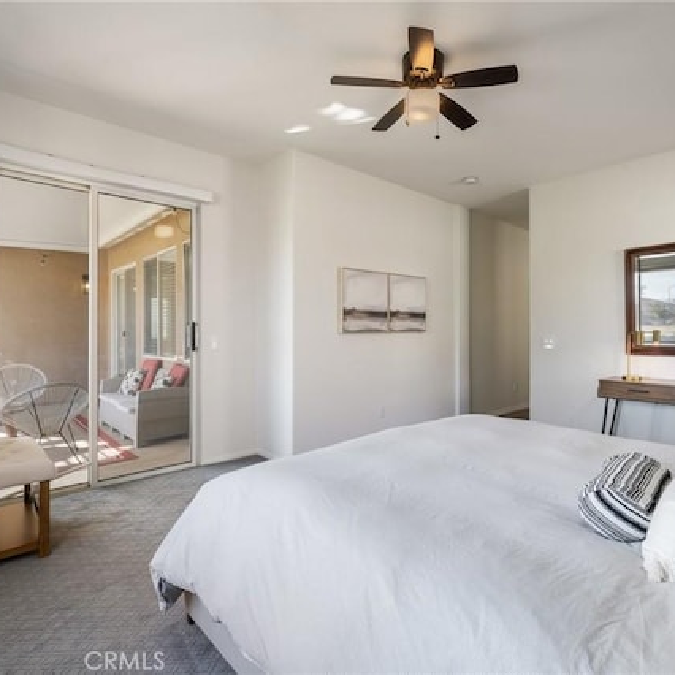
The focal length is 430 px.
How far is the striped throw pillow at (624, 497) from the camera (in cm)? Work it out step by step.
Edges: (639, 452), (603, 537)
Physical size ~ 25.7 cm
Apparent size = sqrt((639 - 603)**2 + (537 - 452)**2) = 92 px
Distance from the camera = focal length * physical size / apparent size = 430 * 25.7 / 92 = 120.1 cm
